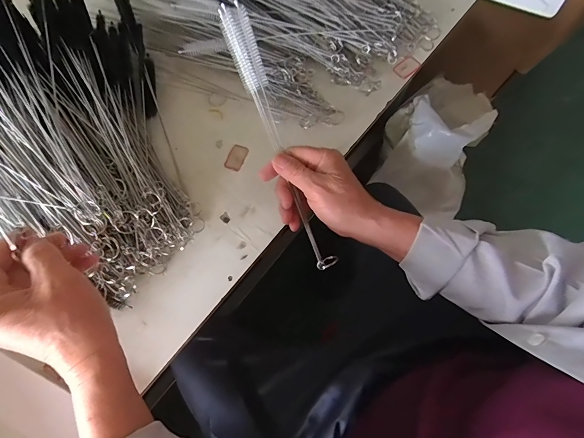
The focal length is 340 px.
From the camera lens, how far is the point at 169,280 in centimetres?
38.9

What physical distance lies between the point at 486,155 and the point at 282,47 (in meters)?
0.914

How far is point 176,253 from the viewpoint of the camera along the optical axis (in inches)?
15.71

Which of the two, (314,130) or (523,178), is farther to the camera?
(523,178)

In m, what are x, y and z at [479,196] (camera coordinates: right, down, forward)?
(0.669, -0.079, 1.267)

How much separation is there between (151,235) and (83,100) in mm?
176

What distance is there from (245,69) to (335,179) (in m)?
0.150

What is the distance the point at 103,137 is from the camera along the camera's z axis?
1.255 feet

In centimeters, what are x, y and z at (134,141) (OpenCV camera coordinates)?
(-18.7, -9.2, 39.7)

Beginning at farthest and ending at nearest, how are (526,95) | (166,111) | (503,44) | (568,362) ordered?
1. (526,95)
2. (503,44)
3. (166,111)
4. (568,362)

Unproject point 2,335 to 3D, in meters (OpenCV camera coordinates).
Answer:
(-0.204, 0.082, 0.227)

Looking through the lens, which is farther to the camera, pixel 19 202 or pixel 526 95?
pixel 526 95

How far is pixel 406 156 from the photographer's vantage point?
2.436 feet

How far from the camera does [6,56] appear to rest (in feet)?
1.145

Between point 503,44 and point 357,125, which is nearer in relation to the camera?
point 357,125

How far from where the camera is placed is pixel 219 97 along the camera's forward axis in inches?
18.26

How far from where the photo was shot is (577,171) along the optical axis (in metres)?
1.106

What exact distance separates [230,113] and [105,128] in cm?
15.6

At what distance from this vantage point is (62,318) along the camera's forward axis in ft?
0.772

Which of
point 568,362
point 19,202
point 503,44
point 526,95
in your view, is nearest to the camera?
point 568,362

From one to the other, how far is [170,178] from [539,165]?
115.6 centimetres

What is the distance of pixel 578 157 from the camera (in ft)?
3.501

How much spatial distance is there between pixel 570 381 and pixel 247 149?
38.0 centimetres
